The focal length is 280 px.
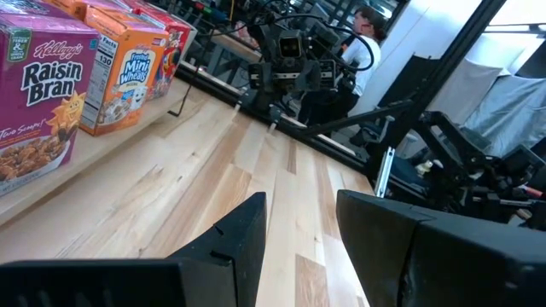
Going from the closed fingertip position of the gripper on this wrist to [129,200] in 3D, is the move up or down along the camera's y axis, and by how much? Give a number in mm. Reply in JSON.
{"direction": "down", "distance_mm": 30}

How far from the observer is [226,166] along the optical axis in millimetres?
471

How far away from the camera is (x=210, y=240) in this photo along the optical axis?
0.215 ft

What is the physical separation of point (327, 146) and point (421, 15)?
3.190m

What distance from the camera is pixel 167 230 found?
0.295 m

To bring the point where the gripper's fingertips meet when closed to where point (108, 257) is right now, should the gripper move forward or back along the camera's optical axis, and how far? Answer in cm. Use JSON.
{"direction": "forward", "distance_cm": 13.1}

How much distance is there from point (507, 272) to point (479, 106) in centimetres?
278.1

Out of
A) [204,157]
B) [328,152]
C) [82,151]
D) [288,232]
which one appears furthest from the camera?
[328,152]

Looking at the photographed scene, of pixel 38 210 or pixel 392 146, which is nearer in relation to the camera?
pixel 38 210

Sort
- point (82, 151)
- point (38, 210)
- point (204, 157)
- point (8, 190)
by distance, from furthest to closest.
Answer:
1. point (204, 157)
2. point (82, 151)
3. point (38, 210)
4. point (8, 190)

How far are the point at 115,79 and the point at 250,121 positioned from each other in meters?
0.459

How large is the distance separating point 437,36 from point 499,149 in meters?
1.820

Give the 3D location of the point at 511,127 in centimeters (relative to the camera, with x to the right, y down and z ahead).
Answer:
(168.4, -20.5, 194.8)

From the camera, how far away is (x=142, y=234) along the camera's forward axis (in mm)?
276

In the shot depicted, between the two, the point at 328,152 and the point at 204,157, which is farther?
the point at 328,152

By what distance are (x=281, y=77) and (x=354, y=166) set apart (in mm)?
382

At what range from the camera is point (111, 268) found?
0.116 feet

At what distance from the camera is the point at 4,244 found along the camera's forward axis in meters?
0.210

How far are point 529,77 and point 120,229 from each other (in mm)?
2798

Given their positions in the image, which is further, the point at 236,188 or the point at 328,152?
the point at 328,152

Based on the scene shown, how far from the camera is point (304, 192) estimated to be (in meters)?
0.525

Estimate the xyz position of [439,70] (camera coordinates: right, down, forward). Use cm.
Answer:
(43.5, -22.8, 72.5)

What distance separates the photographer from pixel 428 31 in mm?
3158

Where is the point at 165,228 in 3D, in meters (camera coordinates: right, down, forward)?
(-0.119, 0.078, 0.298)

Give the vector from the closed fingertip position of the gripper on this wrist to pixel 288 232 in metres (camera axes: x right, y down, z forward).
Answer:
(0.009, 0.090, 0.285)

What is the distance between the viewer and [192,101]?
0.656m

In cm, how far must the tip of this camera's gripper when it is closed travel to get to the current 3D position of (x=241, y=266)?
4.8
